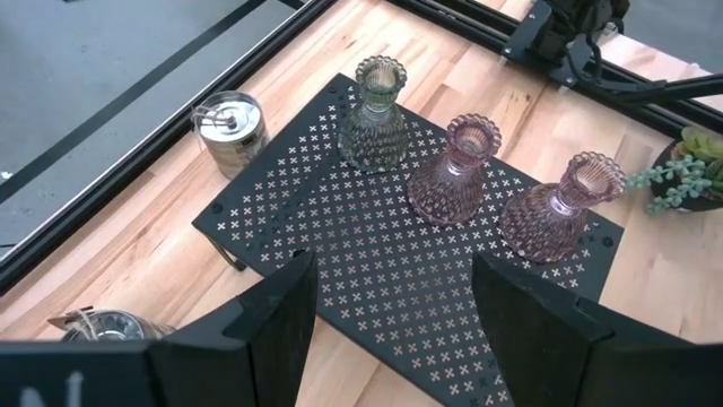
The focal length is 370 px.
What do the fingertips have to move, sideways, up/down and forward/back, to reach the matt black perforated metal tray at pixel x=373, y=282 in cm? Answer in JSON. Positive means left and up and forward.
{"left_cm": 0.4, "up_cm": -10.3, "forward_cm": 16.3}

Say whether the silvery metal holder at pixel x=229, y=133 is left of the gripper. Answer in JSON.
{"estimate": true}

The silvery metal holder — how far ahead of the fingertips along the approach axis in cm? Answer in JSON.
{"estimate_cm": 32.0}

